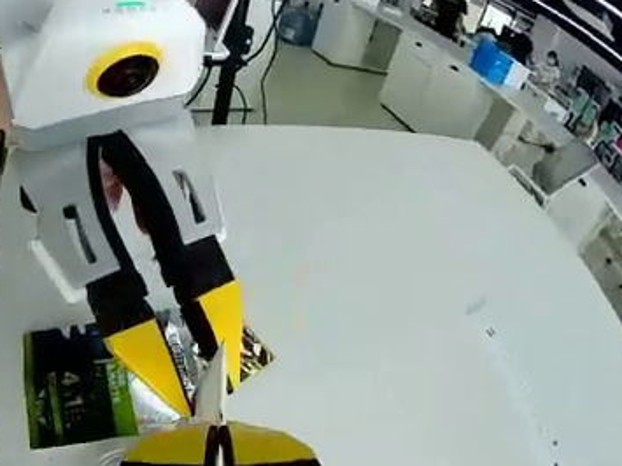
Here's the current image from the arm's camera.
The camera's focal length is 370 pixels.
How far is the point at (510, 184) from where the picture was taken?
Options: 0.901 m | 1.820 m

0.901 m

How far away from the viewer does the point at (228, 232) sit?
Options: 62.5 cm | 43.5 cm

43.5 cm

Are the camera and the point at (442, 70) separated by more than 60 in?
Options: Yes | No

Yes

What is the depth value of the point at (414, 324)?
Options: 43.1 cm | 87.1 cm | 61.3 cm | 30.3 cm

43.1 cm

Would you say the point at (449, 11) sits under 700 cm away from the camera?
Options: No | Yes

Yes

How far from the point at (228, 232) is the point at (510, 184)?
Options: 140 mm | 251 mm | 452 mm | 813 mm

813 mm

